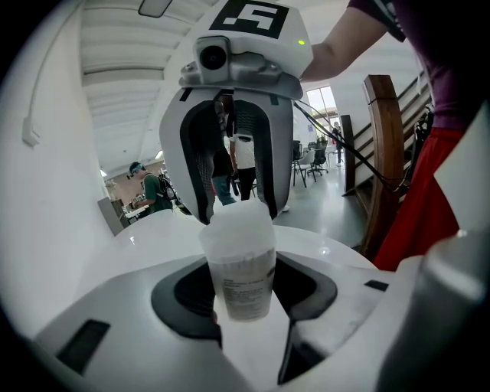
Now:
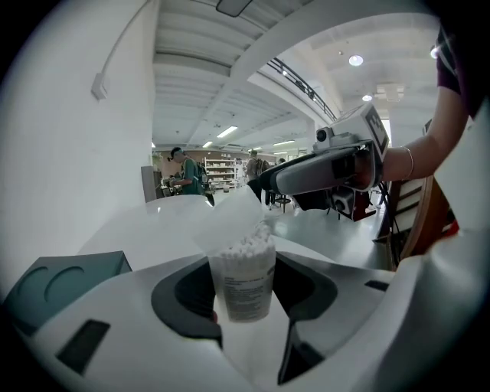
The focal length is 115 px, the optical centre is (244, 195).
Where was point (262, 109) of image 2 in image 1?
hidden
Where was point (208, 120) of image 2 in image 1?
[153, 129]
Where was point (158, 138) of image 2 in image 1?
[108, 164]
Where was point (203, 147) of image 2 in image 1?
[155, 159]
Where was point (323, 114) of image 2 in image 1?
hidden
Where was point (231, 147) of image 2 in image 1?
hidden
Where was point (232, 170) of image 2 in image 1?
hidden
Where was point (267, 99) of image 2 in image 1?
hidden
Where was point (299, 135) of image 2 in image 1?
hidden
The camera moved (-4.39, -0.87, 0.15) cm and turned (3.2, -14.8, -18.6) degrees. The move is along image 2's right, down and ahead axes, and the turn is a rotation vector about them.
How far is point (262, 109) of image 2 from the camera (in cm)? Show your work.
In image 1: hidden, so can't triangulate
Estimated depth ≈ 244.1 cm
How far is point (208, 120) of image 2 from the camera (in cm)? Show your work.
In image 1: (153, 129)
Lens distortion: too large to triangulate
Estimated depth ≈ 283.9 cm
